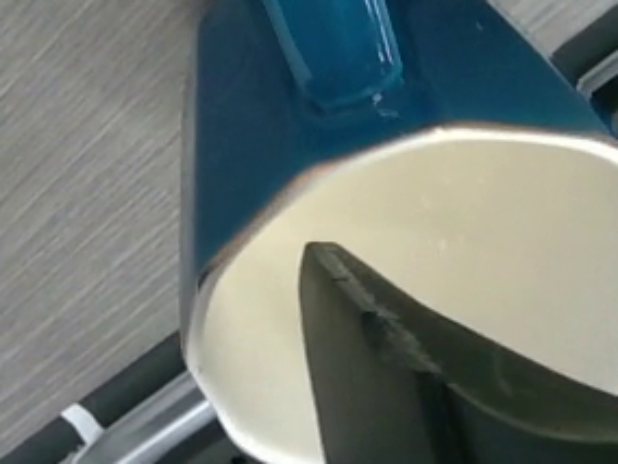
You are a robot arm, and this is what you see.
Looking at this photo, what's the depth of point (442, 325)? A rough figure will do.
The camera is 11 cm from point (442, 325).
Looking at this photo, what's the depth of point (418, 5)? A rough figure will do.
The camera is 15 cm from point (418, 5).
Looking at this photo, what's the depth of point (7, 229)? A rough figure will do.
The camera is 26 cm from point (7, 229).
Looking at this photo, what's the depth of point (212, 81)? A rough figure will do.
The camera is 16 cm from point (212, 81).
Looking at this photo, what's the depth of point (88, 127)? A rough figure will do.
The camera is 24 cm from point (88, 127).
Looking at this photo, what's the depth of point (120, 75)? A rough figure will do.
The camera is 23 cm from point (120, 75).
